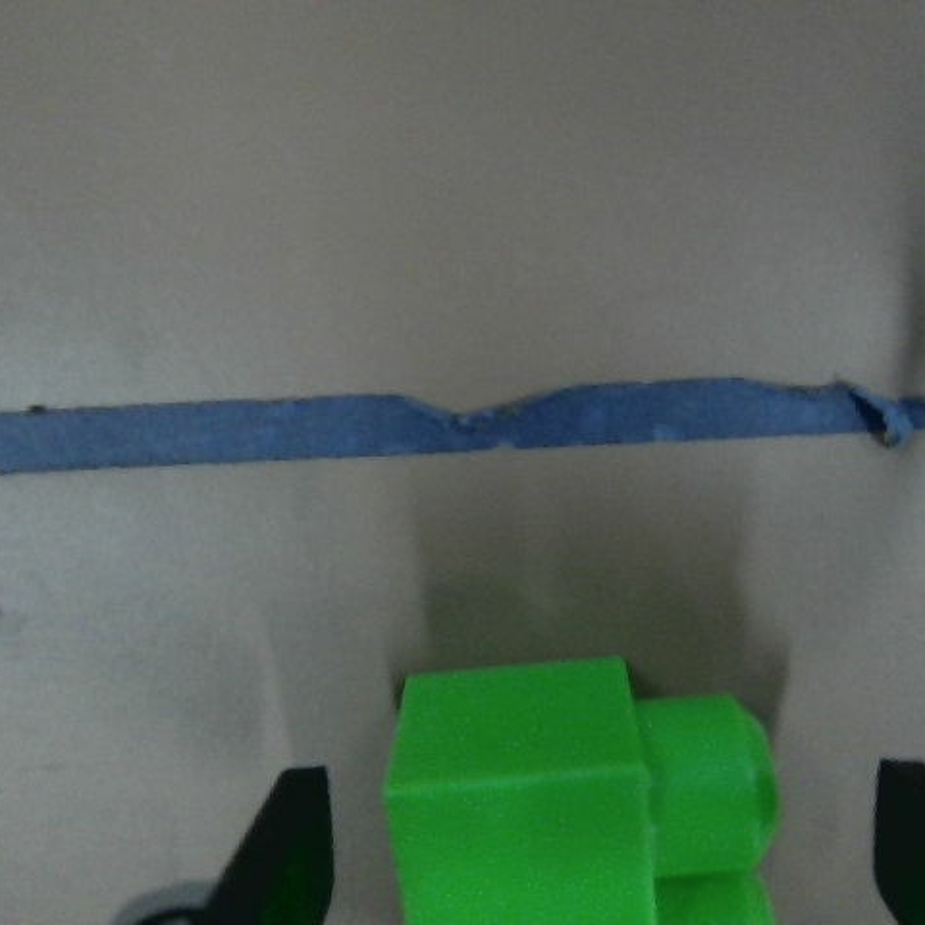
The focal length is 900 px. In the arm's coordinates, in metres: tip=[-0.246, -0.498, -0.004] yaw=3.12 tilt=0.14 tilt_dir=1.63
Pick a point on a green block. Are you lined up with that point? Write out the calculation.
Green block: pixel (555, 791)
Where the gripper would land: (597, 785)
Gap right in the picture ≈ -0.008 m
Gap up in the picture ≈ 0.020 m
Picture right, in the arm's axes = (cos(yaw), sin(yaw)) = (cos(3.12), sin(3.12)) = (-1.000, 0.022)
Picture up, in the arm's axes = (-sin(yaw), cos(yaw)) = (-0.022, -1.000)
Move = gap right × picture right + gap up × picture up = -0.008 × (-1.000, 0.022) + 0.020 × (-0.022, -1.000) = (0.008, -0.020) m
New position = tip + move = (-0.246, -0.498) + (0.008, -0.020) = (-0.238, -0.518) m
Length of the move = √(0.008² + (-0.020)²) = 0.022 m
Lined up (within 0.02 m)? 0.022 ≥ 0.02, so no
